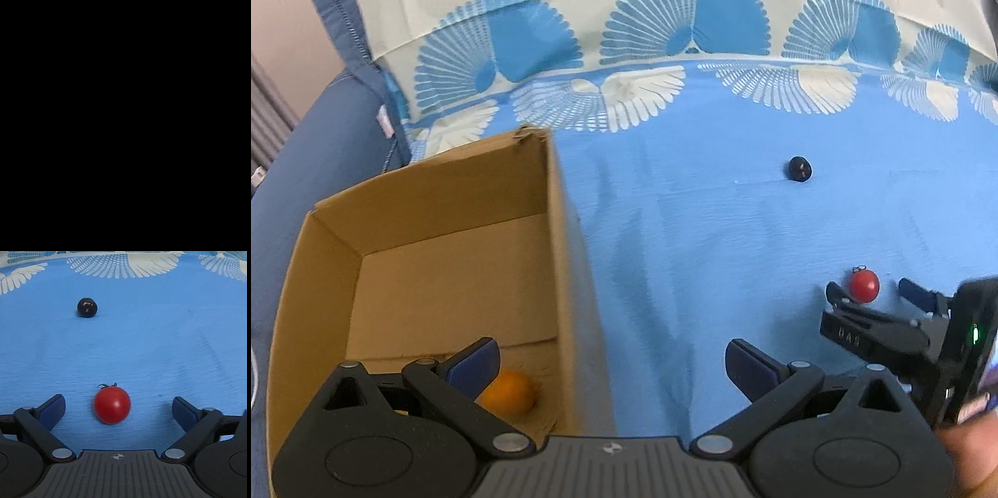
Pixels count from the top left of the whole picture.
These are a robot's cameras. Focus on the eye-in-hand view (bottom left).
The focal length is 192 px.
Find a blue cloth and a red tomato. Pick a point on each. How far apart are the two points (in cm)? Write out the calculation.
Blue cloth: pixel (197, 348), depth ≈ 20.8 cm
Red tomato: pixel (112, 405), depth ≈ 14.2 cm
Offset across the image ≈ 10.6 cm
Depth offset = 20.8 - 14.2 = 6.6 cm
Distance = √(offset across the image² + depth offset²) = √(10.6² + 6.6²) = 12.5 cm
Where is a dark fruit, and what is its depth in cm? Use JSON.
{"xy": [87, 307], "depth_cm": 24.1}
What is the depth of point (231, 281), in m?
0.341
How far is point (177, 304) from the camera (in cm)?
27.0
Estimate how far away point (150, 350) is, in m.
0.207
